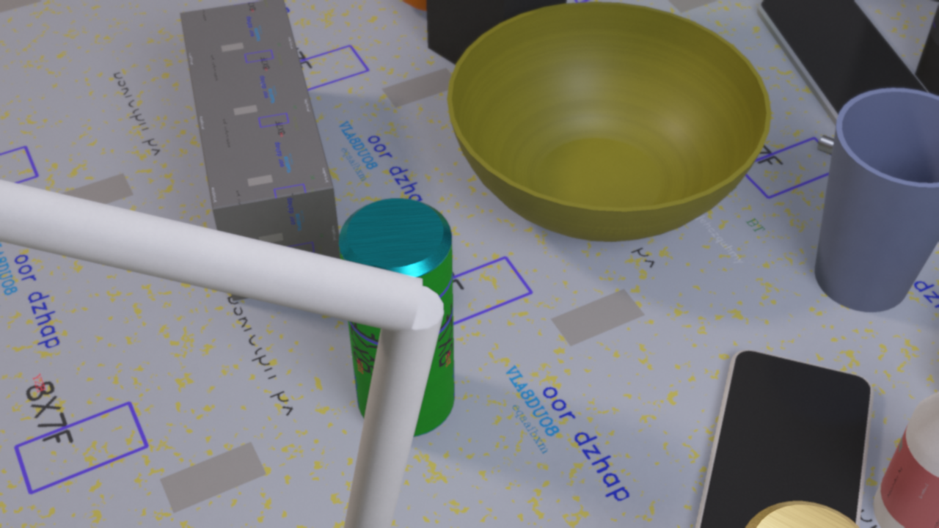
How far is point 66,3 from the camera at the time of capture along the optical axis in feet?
2.99

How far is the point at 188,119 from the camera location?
2.695ft

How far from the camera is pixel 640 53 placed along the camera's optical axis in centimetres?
80.0

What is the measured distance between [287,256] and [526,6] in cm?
59.0

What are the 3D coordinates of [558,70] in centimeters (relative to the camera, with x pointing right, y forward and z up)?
(5.9, 80.5, 12.8)

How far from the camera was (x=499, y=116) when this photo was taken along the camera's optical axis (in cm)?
78.4

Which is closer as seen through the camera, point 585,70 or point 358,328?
point 358,328

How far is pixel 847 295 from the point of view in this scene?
2.298ft

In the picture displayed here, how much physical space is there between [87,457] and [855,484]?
0.40 m

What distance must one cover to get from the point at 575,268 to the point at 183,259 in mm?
507

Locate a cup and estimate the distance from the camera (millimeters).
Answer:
(878,207), 636 millimeters

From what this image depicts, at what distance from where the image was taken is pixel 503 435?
649 mm

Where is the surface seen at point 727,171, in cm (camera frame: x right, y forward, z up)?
(15.7, 73.9, 5.6)

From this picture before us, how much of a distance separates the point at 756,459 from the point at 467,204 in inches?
9.71

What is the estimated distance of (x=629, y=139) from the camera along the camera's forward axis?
80.0cm

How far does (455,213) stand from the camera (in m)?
0.76

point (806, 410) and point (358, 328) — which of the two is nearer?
point (358, 328)

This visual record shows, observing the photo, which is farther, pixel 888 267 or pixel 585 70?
pixel 585 70
